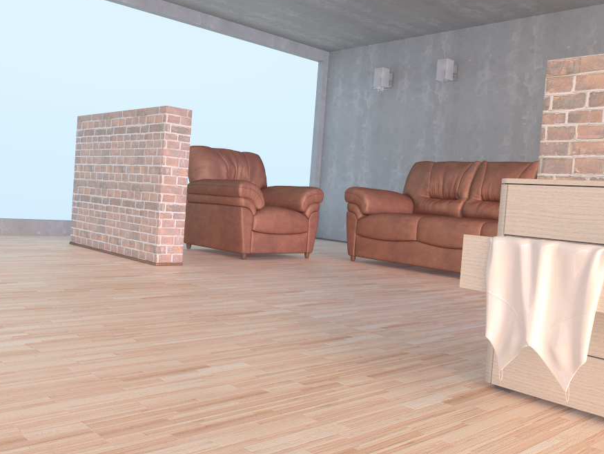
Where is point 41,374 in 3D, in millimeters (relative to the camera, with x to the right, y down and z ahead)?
(-685, 388, 1609)

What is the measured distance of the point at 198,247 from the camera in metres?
5.66

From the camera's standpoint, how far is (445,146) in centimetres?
672

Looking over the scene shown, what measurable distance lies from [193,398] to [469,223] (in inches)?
134

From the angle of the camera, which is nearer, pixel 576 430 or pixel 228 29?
pixel 576 430

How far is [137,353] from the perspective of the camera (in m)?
1.88

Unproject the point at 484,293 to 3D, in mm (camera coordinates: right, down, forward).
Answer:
(1161, 421, 3895)

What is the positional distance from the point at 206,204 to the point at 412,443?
397 cm

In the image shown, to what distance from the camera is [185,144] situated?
13.5ft

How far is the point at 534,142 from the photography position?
19.6 ft

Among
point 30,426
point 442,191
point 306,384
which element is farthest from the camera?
point 442,191

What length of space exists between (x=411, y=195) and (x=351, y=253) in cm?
89

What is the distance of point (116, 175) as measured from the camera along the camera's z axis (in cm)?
450

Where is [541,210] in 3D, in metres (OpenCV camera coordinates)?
(0.65, -0.05, 1.67)

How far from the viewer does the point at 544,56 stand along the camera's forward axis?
5922 mm

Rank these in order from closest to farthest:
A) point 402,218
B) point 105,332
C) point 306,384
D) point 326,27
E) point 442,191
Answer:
point 306,384 → point 105,332 → point 402,218 → point 442,191 → point 326,27

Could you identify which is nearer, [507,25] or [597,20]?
[597,20]

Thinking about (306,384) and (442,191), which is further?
(442,191)

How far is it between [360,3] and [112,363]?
16.7ft

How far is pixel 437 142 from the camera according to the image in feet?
22.3

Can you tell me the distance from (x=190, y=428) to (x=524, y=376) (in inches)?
36.9

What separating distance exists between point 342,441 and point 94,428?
0.52m

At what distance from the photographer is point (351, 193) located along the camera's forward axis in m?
5.36
